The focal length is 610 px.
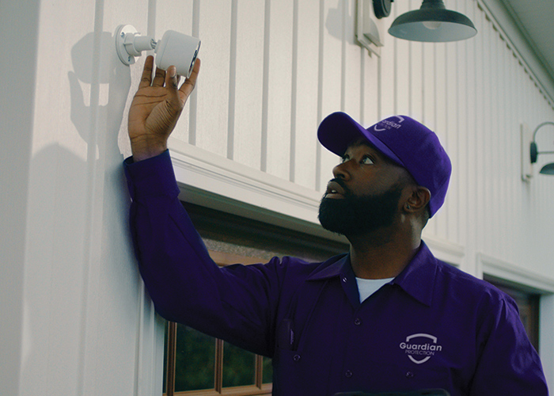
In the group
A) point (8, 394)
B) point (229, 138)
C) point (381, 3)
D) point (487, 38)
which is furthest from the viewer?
point (487, 38)

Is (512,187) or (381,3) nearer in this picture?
(381,3)

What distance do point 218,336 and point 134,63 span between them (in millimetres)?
696

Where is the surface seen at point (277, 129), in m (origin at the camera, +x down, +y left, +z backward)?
(-0.22, 0.00, -1.95)

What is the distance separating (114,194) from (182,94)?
0.27 meters

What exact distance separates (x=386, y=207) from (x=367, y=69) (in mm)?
1014

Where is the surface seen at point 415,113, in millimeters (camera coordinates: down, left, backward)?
(-405, -664, -2936)

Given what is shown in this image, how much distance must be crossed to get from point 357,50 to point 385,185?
0.95 m

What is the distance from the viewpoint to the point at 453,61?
3500mm

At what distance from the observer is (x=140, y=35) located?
1.38 metres

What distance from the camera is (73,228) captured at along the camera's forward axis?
1.21 meters

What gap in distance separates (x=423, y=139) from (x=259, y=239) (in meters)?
0.69

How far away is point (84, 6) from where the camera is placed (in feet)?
4.13

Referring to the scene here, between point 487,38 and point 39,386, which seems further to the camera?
point 487,38

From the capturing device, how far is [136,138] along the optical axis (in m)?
1.35

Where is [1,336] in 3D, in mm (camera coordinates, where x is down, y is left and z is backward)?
(242, 483, -1070)

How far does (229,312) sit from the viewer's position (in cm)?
151

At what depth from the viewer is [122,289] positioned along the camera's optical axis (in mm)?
1348

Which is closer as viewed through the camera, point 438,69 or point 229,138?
point 229,138

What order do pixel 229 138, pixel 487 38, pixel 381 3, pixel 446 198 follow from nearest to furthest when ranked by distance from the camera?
pixel 229 138, pixel 381 3, pixel 446 198, pixel 487 38

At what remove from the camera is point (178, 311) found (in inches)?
55.7

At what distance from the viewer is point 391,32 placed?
251cm

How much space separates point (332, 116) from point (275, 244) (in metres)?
0.68
